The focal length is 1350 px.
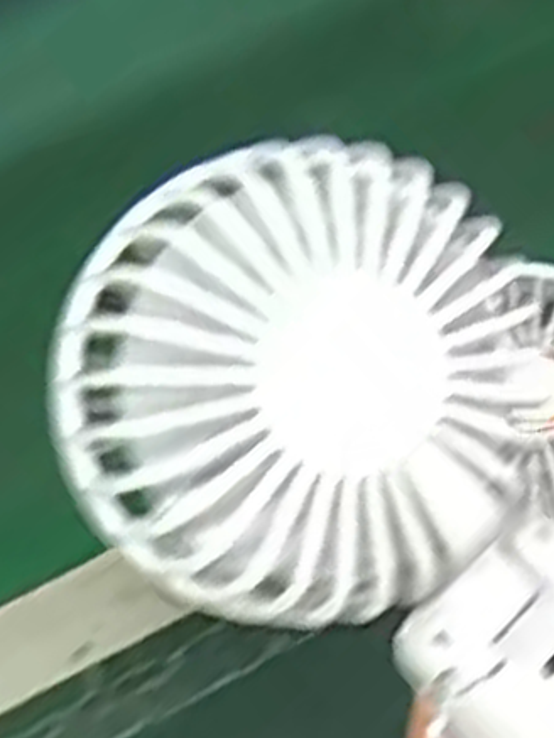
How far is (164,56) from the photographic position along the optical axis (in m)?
0.557

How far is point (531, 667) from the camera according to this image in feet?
0.825

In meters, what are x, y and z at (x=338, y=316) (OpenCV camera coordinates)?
(0.011, -0.009, 0.232)

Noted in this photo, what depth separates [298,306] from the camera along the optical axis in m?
0.230

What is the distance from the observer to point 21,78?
0.571m

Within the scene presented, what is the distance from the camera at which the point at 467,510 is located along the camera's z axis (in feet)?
0.784

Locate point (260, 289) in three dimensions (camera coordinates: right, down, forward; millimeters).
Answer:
(-3, -13, 228)

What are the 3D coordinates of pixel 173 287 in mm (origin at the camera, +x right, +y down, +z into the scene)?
(-17, -14, 226)

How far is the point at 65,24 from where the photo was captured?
1.857 ft

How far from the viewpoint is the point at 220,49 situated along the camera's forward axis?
549 mm

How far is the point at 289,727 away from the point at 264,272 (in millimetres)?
185

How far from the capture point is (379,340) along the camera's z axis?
234 mm

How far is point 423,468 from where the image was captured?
237mm

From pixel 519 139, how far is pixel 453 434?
30.0 cm

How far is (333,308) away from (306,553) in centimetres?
4.2
